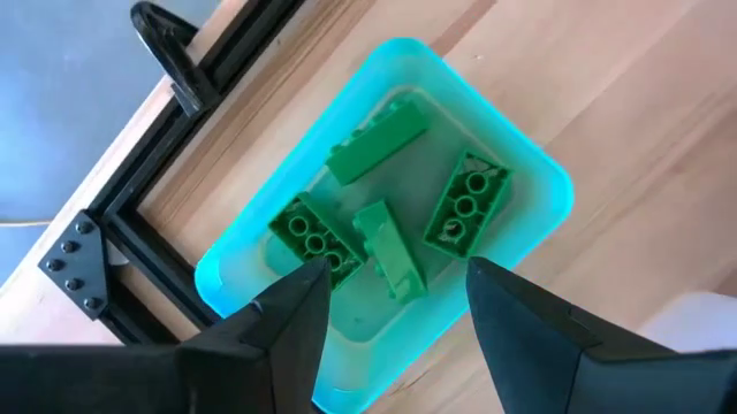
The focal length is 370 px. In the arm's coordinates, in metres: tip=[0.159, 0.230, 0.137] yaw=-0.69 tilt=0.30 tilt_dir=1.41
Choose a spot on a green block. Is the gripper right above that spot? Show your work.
Green block: pixel (385, 245)
Spot straight below the gripper: (420, 217)
Gap right in the picture ≈ -0.022 m
Gap up in the picture ≈ -0.016 m
Picture right, in the arm's axes = (cos(yaw), sin(yaw)) = (cos(-0.69), sin(-0.69)) = (0.771, -0.637)
Picture up, in the arm's axes = (-sin(yaw), cos(yaw)) = (0.637, 0.771)
Move = gap right · picture right + gap up · picture up = -0.022 · (0.771, -0.637) + (-0.016) · (0.637, 0.771) = (-0.027, 0.002) m
Target = tip + move = (0.159, 0.230) + (-0.027, 0.002) = (0.132, 0.232) m
Distance to move = √((-0.027)² + 0.002²) = 0.027 m
Lined up (within 0.02 m)? 0.027 ≥ 0.02, so no
